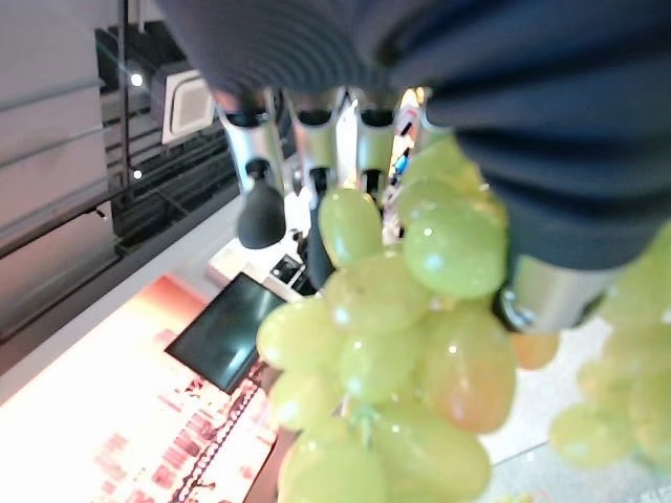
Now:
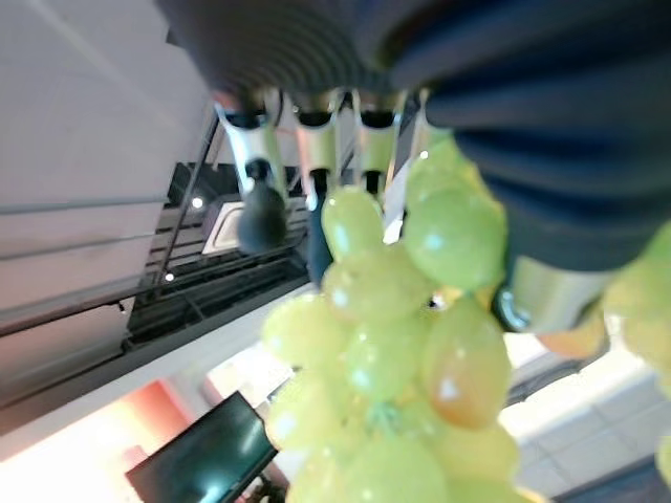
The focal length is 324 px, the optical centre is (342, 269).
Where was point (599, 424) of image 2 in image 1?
hidden
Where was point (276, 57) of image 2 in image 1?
on the gripper
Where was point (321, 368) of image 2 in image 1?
moved
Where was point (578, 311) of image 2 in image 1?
on the gripper
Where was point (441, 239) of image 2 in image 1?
moved
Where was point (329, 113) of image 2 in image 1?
on the gripper
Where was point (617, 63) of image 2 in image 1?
on the gripper
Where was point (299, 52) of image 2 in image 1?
on the gripper
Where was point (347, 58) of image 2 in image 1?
on the gripper
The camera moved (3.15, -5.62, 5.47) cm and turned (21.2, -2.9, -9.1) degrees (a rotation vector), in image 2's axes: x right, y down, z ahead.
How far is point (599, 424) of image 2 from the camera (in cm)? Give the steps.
In image 1: hidden, so can't triangulate
Estimated depth ≈ 110.2 cm
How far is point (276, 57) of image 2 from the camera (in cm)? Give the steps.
In image 1: it moves with the camera, so can't triangulate
Estimated depth ≈ 7.1 cm
